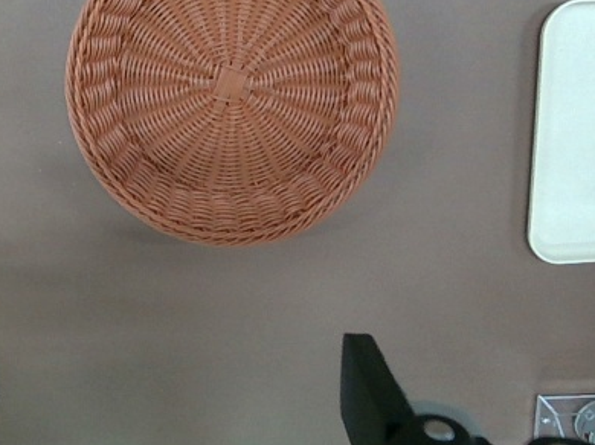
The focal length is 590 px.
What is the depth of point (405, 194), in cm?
59.8
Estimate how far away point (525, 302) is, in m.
0.622
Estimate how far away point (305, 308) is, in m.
0.625
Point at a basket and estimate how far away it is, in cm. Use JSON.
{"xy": [234, 61], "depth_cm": 55.6}
